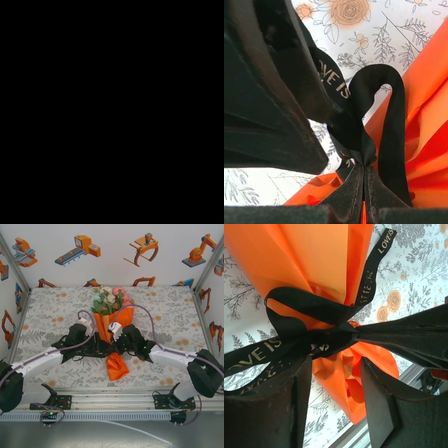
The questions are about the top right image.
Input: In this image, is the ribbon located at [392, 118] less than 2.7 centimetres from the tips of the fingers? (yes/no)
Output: No
